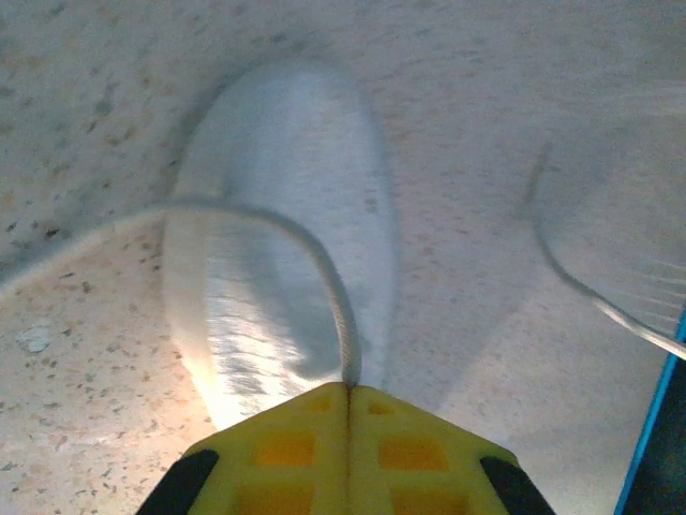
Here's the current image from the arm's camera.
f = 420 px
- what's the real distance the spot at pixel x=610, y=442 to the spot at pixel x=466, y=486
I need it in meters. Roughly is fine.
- approx. 0.52m
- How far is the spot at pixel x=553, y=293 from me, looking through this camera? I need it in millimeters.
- approx. 306mm
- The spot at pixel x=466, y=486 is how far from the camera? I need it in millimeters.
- approx. 56mm
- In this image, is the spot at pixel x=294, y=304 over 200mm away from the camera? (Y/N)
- N
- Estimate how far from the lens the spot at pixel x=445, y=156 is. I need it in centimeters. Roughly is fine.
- approx. 21cm
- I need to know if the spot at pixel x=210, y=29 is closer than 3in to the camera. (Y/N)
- N
